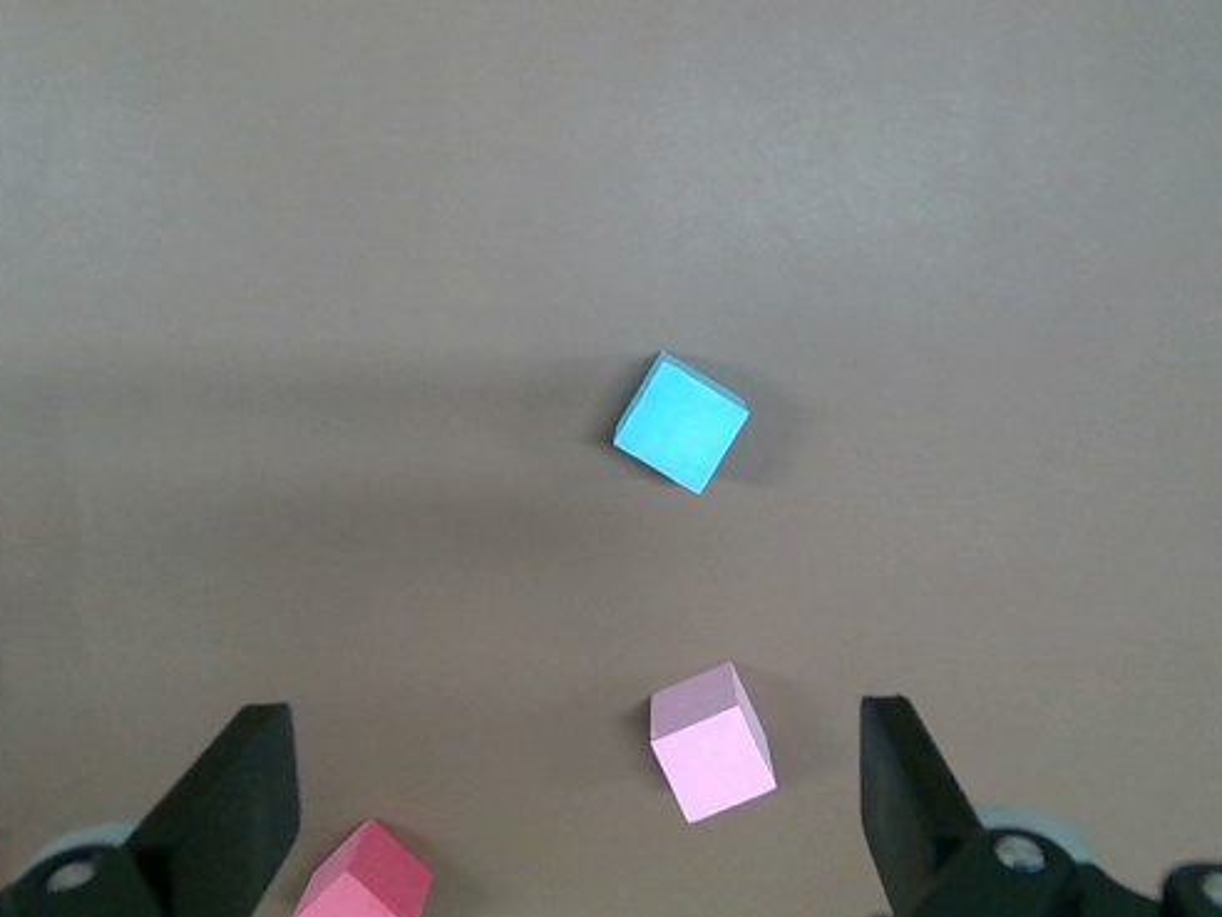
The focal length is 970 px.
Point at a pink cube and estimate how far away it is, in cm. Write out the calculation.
Position in the image: (706, 736)
Edge pixels: (683, 681), (735, 804)
Span in the image = √((735 - 683)² + (804 - 681)²) = 134 px
True span ≈ 8.2 cm
Depth = focal length × true span / span in the image = 970 × 8.2 / 134 = 59.4 cm
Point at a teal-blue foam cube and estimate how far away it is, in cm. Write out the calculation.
Position in the image: (679, 426)
Edge pixels: (634, 395), (725, 450)
Span in the image = √((725 - 634)² + (450 - 395)²) = 106 px
True span ≈ 6.3 cm
Depth = focal length × true span / span in the image = 970 × 6.3 / 106 = 57.7 cm
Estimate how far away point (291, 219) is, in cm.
61.5
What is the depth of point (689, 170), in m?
0.610
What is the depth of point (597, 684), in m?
0.648
